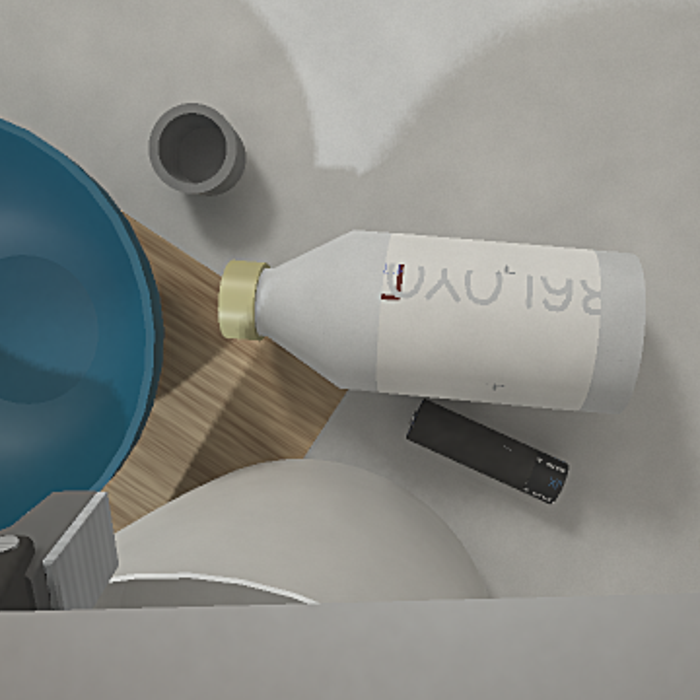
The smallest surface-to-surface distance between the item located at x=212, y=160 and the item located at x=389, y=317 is 3.2 cm.
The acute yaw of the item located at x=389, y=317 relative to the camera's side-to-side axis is 5°.
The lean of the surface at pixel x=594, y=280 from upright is 53°.
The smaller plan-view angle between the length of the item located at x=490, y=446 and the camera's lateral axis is 24°.
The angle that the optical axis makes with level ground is 82°.
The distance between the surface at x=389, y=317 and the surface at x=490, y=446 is 7.8 cm.
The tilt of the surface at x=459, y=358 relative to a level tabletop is 25°.
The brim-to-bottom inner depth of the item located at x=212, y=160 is 1.8 cm.
